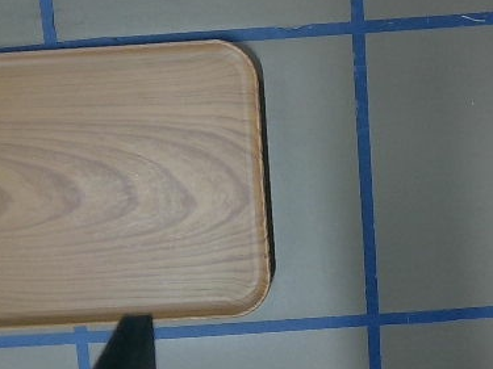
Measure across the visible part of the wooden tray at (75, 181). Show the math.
Real size ~ 22.6 cm
Edges: (61, 50), (76, 323)
Size in pixels = sqrt((76 - 61)**2 + (323 - 50)**2) = 273 px
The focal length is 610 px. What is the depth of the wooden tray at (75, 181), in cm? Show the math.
Depth = focal length * real size / size in pixels = 610 * 22.6 / 273 = 50.5 cm
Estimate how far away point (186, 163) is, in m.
0.492
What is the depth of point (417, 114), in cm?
48.9
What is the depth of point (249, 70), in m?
0.483
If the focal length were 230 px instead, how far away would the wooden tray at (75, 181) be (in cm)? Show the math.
Depth = focal length * real size / size in pixels = 230 * 22.6 / 273 = 19.0 cm
